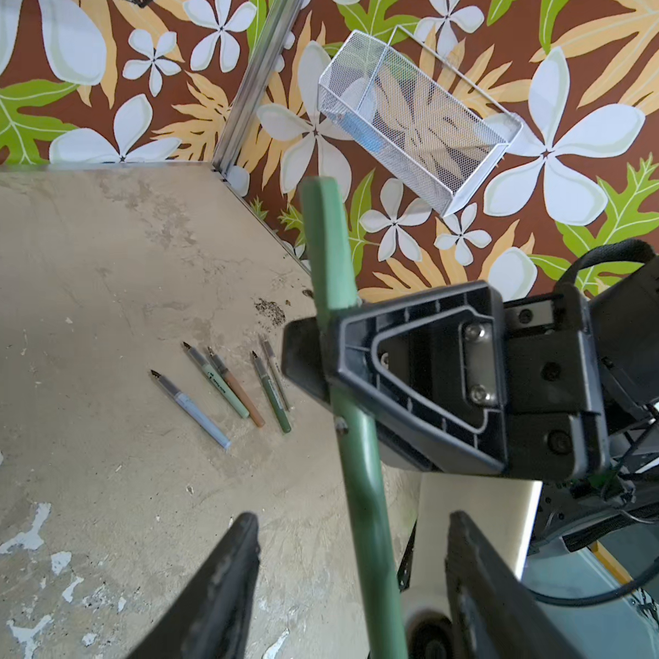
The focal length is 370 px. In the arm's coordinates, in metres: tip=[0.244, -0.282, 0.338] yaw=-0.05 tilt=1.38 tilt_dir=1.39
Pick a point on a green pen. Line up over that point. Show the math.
Green pen: pixel (214, 376)
Spot straight below the gripper: below the image
Error right in the image ≈ -0.005 m
Error up in the image ≈ 0.285 m
Image right, in the arm's axes = (cos(yaw), sin(yaw)) = (cos(-0.05), sin(-0.05)) = (0.999, -0.050)
Image up, in the arm's axes = (-sin(yaw), cos(yaw)) = (0.050, 0.999)
Move = error right · image right + error up · image up = -0.005 · (0.999, -0.050) + 0.285 · (0.050, 0.999) = (0.009, 0.285) m
Goal = tip + move = (0.244, -0.282) + (0.009, 0.285) = (0.253, 0.003) m
Length of the move = √(0.009² + 0.285²) = 0.285 m
Lined up before moving (within 0.02 m)? 0.285 ≥ 0.02, so no
